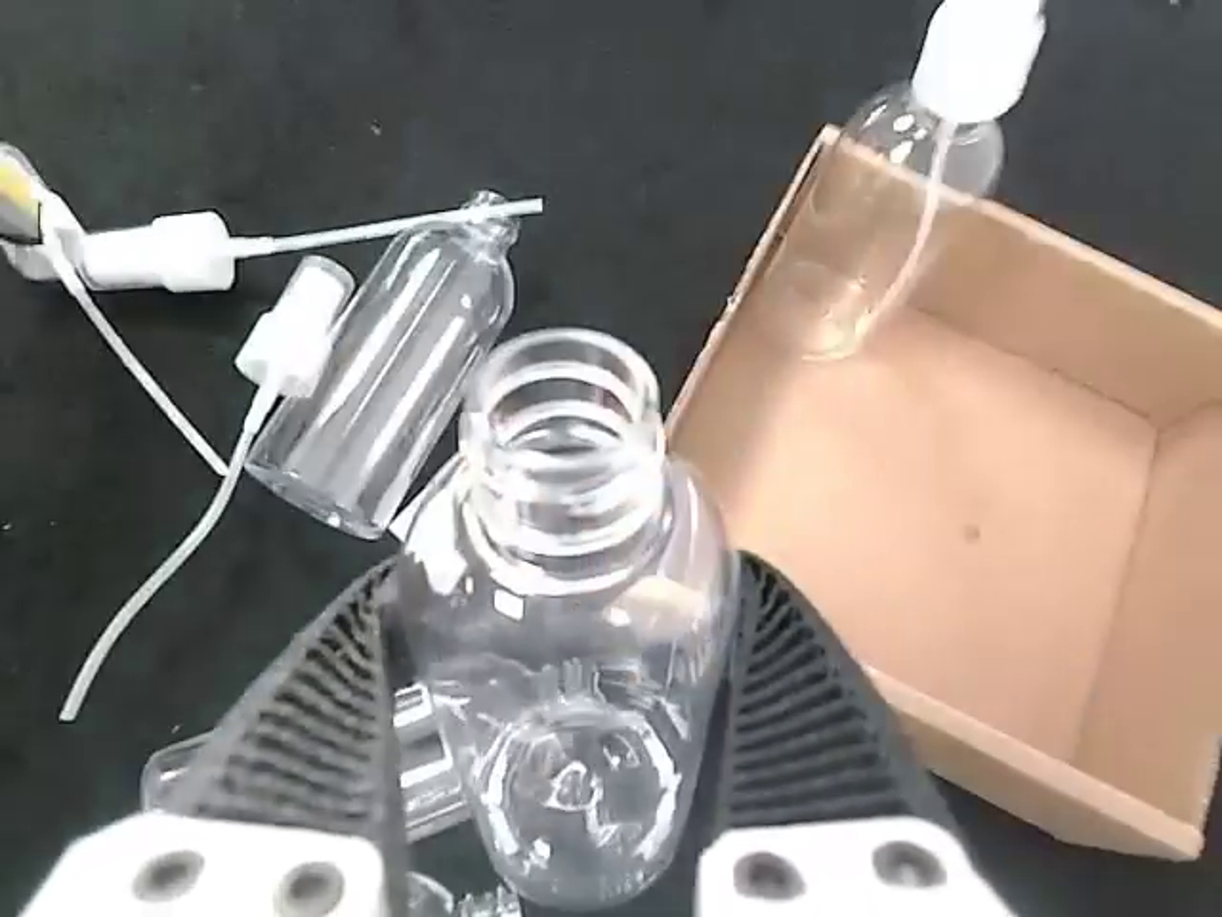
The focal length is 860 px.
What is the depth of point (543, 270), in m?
0.29
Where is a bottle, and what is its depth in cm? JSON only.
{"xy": [340, 449], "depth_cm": 24.5}
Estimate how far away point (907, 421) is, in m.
0.28
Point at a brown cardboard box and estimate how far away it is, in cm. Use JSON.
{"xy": [986, 491], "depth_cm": 28.0}
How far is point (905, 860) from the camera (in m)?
0.08
